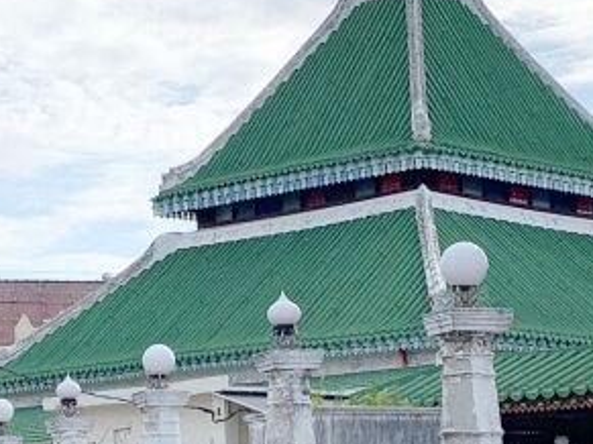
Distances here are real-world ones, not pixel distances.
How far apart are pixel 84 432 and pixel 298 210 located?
1452 cm

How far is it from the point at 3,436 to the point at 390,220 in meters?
11.1

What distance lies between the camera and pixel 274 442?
16505 mm

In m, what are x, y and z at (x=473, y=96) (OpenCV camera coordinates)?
(3.50, -2.47, 37.36)

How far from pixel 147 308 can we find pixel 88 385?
2.22 m

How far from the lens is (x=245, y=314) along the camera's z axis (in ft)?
110

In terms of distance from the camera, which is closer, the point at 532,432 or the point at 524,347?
the point at 532,432

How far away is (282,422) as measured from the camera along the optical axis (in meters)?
16.6

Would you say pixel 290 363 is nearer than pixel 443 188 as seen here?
Yes

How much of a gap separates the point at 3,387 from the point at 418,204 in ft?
33.4

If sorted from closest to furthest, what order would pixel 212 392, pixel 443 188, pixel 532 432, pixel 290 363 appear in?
pixel 290 363
pixel 532 432
pixel 212 392
pixel 443 188

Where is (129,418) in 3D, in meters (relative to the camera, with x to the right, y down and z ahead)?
(-3.01, 3.54, 33.66)

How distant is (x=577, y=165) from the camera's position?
37.1 metres

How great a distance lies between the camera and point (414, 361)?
97.9 ft

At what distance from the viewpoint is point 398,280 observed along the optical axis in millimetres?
31610

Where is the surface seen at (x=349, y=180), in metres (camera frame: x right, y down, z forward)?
(0.98, -0.77, 34.91)

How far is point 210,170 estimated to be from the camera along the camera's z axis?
38.5 m

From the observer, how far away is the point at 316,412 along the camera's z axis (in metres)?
20.2

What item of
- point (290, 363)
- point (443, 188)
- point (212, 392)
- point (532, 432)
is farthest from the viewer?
point (443, 188)

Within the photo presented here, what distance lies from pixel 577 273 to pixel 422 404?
10.8 metres

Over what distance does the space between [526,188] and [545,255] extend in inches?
92.7

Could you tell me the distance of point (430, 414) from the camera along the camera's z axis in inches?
840

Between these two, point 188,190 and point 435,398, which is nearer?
point 435,398
